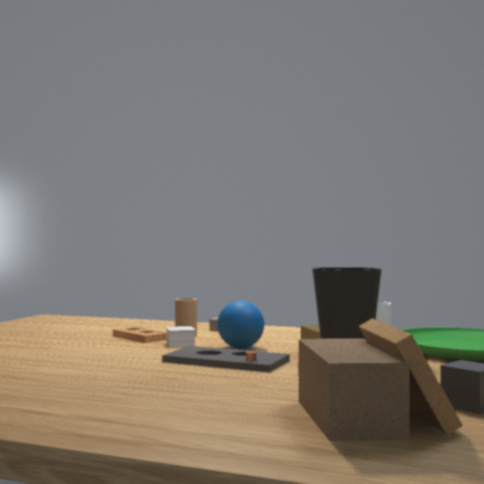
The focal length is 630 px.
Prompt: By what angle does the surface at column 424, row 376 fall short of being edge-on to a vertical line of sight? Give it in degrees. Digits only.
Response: 0

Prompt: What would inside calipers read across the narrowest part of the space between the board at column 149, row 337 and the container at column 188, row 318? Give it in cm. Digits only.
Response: 2.5

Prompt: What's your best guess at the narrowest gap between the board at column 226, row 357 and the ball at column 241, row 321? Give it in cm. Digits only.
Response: 3.0

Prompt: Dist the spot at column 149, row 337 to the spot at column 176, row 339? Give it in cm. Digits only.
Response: 5.6

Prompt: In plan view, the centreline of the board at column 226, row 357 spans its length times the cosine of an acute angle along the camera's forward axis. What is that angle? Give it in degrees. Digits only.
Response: 68

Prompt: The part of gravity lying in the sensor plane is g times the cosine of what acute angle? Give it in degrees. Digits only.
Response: 0

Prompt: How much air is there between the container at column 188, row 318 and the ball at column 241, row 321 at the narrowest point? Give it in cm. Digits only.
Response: 8.3

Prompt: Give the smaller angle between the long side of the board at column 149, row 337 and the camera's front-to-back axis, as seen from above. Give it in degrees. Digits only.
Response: 45

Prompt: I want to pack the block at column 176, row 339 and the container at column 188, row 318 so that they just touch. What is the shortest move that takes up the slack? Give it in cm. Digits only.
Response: 4.5

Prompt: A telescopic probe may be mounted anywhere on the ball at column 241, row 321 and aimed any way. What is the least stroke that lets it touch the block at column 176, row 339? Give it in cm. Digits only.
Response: 3.3

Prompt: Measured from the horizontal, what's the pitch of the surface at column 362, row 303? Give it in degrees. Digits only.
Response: 83

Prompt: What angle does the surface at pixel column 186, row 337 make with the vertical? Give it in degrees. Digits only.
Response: 0

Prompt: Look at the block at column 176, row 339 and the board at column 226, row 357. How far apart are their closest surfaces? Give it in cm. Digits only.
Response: 4.4

